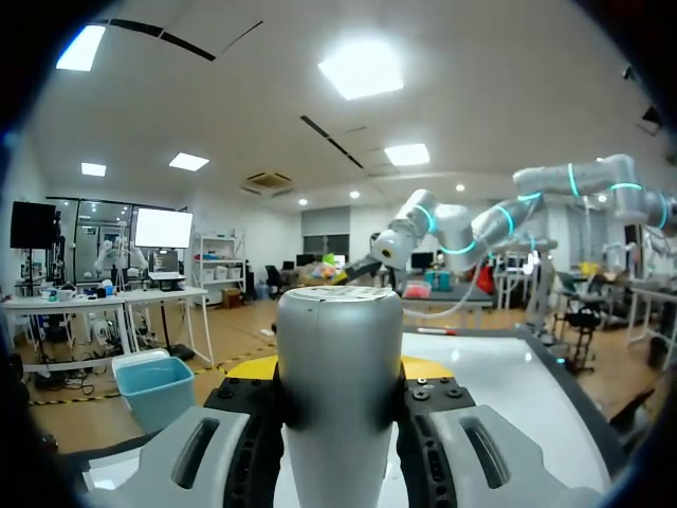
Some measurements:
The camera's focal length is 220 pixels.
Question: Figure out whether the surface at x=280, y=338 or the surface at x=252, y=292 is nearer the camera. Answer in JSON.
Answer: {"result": "surface at x=280, y=338"}

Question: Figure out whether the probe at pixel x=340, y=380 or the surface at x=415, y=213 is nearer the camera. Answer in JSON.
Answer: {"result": "probe at pixel x=340, y=380"}

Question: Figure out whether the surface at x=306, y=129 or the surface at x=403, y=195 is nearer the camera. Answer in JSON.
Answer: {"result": "surface at x=306, y=129"}

